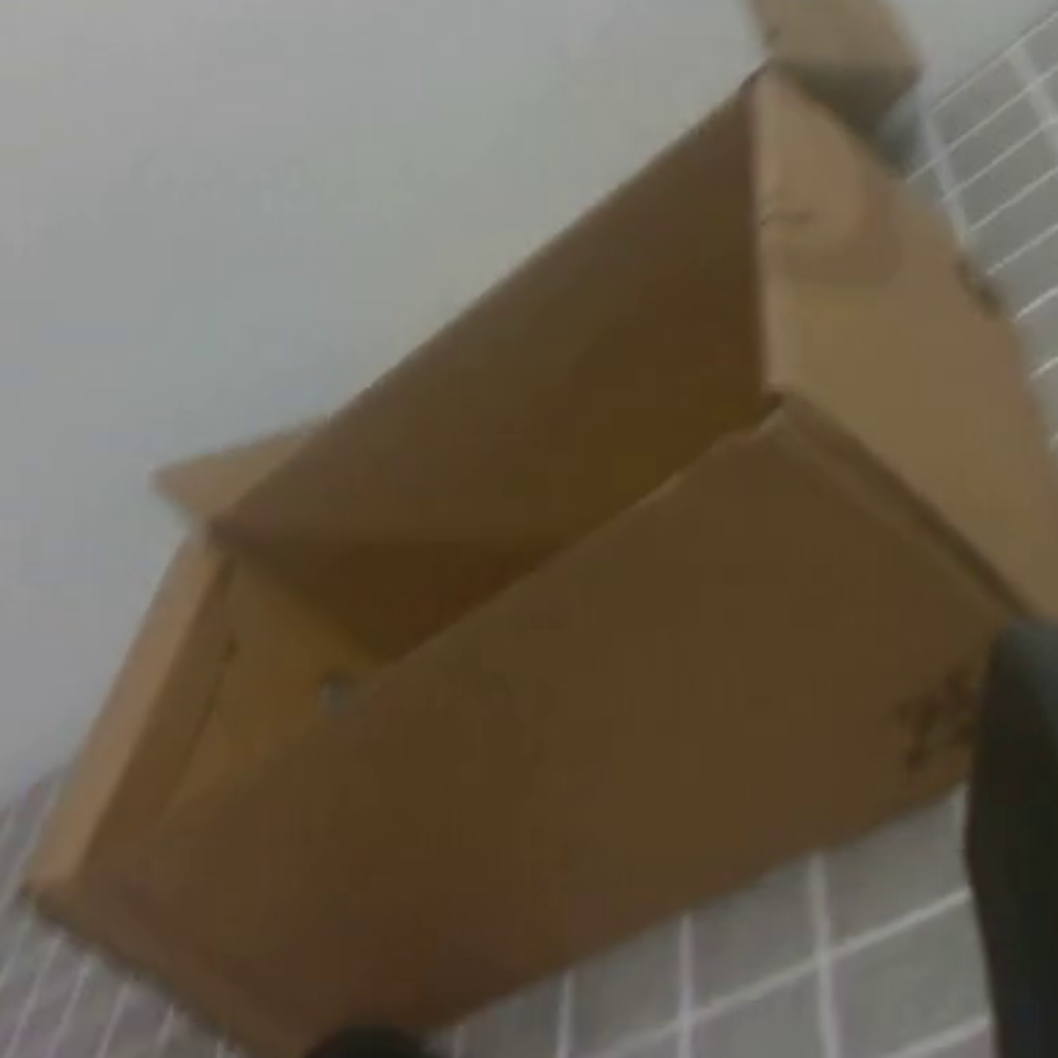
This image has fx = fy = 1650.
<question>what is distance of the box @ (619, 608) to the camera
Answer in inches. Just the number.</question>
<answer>16.4</answer>
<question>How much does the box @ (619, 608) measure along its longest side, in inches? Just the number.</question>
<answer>13.9</answer>
